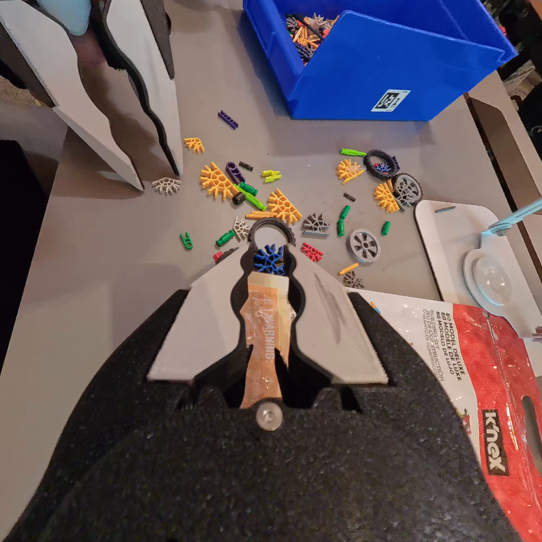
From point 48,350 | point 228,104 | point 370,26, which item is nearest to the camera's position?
point 48,350

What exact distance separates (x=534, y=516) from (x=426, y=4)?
0.63 m

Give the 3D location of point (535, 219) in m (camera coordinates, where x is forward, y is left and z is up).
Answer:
(0.385, -0.449, 0.087)

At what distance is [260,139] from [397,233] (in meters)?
0.19

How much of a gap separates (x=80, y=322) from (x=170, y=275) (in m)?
0.06

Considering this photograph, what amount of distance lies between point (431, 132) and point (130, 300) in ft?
1.56

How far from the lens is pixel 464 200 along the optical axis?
0.34 meters

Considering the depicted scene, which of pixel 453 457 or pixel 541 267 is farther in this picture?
pixel 541 267

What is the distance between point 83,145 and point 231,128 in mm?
132

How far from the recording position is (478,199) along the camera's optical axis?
1.135 feet

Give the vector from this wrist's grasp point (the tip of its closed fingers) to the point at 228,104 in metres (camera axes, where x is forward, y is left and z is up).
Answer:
(0.096, 0.047, 0.166)

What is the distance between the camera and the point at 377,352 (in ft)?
0.23

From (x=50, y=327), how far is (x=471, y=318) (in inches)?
14.86

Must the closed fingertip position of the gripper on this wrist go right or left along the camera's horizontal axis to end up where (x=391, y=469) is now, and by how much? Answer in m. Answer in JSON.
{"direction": "right", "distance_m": 0.023}

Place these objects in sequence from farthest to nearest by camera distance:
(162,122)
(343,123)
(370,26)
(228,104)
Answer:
(343,123) > (228,104) > (370,26) > (162,122)

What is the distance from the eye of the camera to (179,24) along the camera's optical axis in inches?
10.27

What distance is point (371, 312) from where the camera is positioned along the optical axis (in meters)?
0.09

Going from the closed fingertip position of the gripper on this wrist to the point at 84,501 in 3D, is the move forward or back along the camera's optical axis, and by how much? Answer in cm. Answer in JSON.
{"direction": "back", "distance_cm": 11.3}

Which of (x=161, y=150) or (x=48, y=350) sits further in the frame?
(x=161, y=150)

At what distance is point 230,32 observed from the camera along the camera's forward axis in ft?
0.93

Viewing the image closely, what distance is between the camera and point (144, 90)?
0.15 metres

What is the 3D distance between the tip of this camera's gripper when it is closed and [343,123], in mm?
253

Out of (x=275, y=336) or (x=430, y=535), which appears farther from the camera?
(x=275, y=336)

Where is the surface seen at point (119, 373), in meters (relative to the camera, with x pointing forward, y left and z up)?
(0.064, 0.042, -0.029)

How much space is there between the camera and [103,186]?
0.18m

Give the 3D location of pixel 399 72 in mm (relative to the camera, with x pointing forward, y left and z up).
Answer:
(251, -142, 219)

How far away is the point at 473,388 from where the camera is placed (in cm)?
21.9
